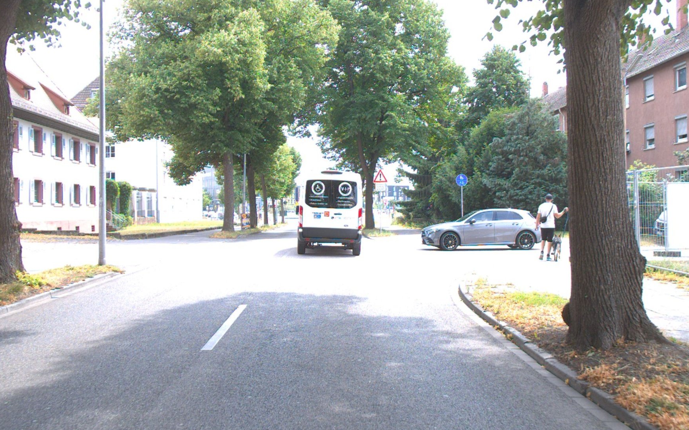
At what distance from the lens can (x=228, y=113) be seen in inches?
1355

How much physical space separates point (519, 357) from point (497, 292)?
408cm

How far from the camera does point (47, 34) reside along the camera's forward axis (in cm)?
1143

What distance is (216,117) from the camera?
34144 millimetres

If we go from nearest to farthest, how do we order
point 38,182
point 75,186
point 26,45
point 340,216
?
point 26,45 → point 340,216 → point 38,182 → point 75,186

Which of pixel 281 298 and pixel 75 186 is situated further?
pixel 75 186

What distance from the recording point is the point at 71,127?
141ft

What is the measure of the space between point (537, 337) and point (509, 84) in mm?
39814

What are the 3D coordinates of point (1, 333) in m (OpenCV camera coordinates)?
(-4.26, 1.41, 7.89)

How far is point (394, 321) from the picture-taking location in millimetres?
8537

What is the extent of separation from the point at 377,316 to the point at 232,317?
2.00 metres

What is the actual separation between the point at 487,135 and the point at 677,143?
10279mm

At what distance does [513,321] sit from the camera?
8.23m

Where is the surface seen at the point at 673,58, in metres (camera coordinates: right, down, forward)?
(18.02, -8.20, 34.94)

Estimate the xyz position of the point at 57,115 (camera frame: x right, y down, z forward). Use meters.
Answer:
(-19.61, -6.52, 43.20)

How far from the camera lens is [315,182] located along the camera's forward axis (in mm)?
18845

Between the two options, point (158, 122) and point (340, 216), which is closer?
point (340, 216)

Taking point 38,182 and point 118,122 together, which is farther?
point 38,182

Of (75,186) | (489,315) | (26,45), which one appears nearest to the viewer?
(489,315)

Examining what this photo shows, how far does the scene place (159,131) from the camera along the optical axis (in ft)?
96.5

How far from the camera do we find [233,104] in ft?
119

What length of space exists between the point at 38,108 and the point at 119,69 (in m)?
13.3

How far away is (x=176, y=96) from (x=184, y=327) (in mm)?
24205
